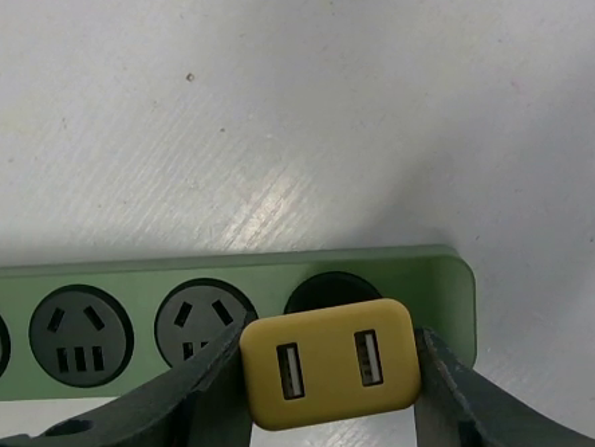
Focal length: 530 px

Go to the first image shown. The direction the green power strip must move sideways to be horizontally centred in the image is left.
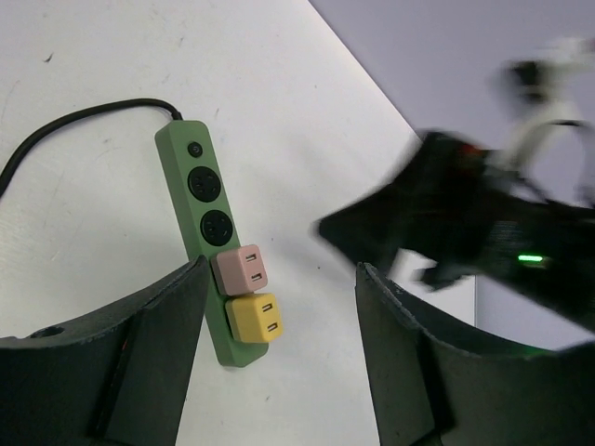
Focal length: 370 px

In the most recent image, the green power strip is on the left.
